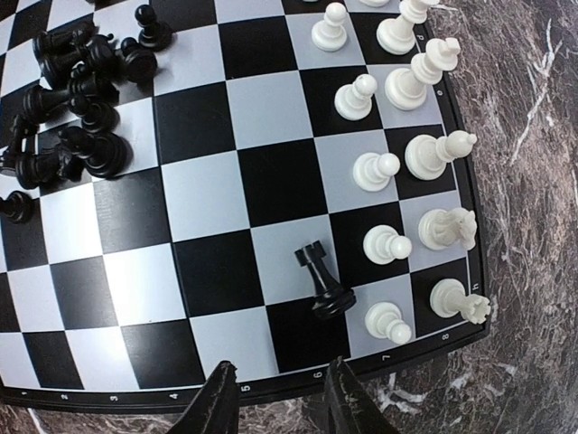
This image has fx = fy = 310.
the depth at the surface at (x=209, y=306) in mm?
119 mm
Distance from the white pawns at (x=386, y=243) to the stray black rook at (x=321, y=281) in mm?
28 mm
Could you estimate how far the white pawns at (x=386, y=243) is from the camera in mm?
107 mm
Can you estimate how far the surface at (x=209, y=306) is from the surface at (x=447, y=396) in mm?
145 mm
